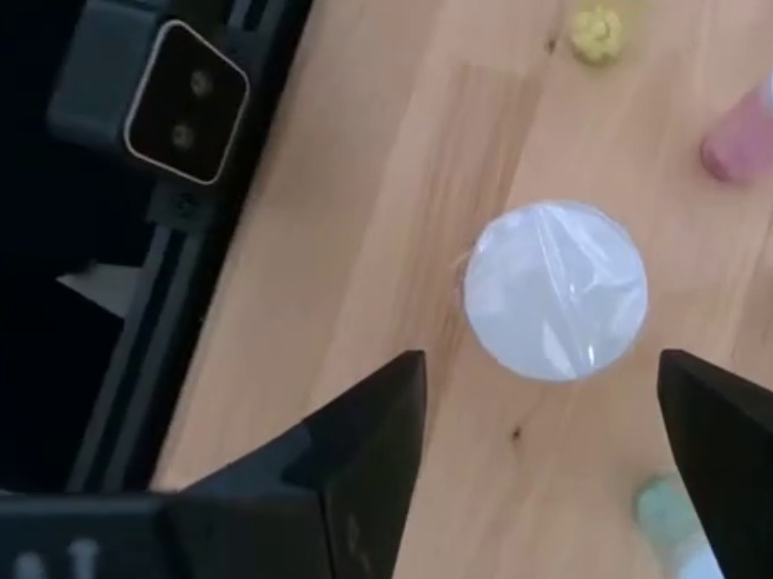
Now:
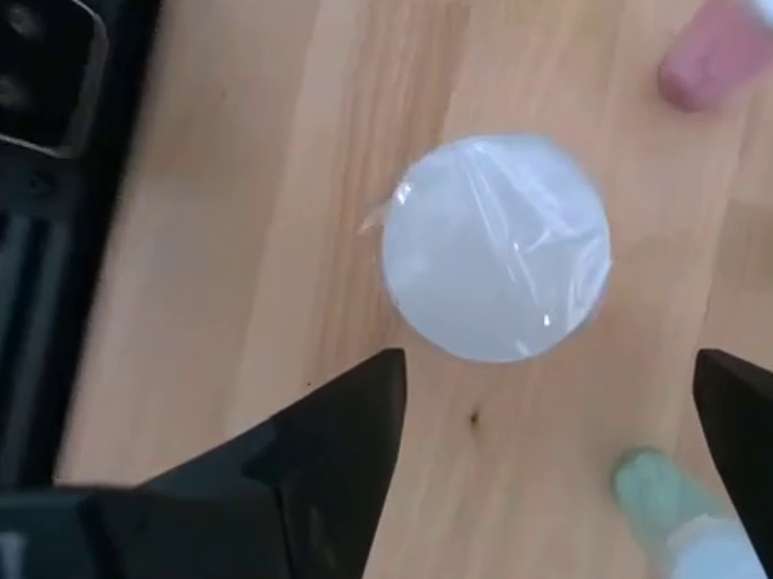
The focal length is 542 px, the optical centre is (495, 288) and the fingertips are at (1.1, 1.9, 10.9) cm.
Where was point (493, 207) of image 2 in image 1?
[555, 256]
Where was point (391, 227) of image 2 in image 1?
[475, 267]
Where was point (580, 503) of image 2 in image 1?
[603, 517]
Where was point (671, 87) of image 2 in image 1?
[712, 161]
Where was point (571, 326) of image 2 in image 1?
[611, 358]
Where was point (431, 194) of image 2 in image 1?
[509, 243]
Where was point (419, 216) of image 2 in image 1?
[499, 259]
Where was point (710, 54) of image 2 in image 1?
[743, 140]
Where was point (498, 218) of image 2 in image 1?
[558, 265]
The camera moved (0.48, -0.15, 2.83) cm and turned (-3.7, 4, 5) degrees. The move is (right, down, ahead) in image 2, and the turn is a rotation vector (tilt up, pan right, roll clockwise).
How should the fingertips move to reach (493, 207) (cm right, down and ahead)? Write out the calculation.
Match in image 1: (555, 256)
Lens distortion: small
Corrected for the turn = (555, 256) rotated by (3.7, -4, -5) degrees = (513, 217)
Disparity in x = 513 - 493 = 20 px
Pixels from centre = 513 - 495 = 18 px
Depth = (focal length * move right - pixels from centre * move ahead) / disparity = (542 * 0.48 - 18 * 2.83) / 20 = (260.16 - 50.94) / 20 = 209.22 / 20 = 10.5 cm
Right of the camera = (x - centre x) * depth / focal length = (493 - 495) * 10.5 / 542 = 0.0 cm
Down from the camera = (y - centre y) * depth / focal length = (207 - 288) * 10.5 / 542 = -1.6 cm
From the fingertips = (right, down, depth) - fingertips = (0.0, -1.6, 10.5) - (1.1, 1.9, 10.9) = (-1.1, -3.5, -0.4) cm
Between the fingers? no
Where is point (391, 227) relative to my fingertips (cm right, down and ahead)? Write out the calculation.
Match in image 1: (475, 267)
Lens distortion: small
Corrected for the turn = (475, 267) rotated by (3.7, -4, -5) degrees = (433, 235)
Disparity in x = 433 - 391 = 42 px
Pixels from centre = 433 - 495 = -62 px
Depth = (focal length * move right - pixels from centre * move ahead) / disparity = (542 * 0.48 - (-62) * 2.83) / 42 = (260.16 - (-175.46)) / 42 = 435.62 / 42 = 10.4 cm
Right of the camera = (x - centre x) * depth / focal length = (391 - 495) * 10.4 / 542 = -2.0 cm
Down from the camera = (y - centre y) * depth / focal length = (227 - 288) * 10.4 / 542 = -1.2 cm
From the fingertips = (right, down, depth) - fingertips = (-2.0, -1.2, 10.4) - (1.1, 1.9, 10.9) = (-3.1, -3.1, -0.5) cm
Between the fingers? no
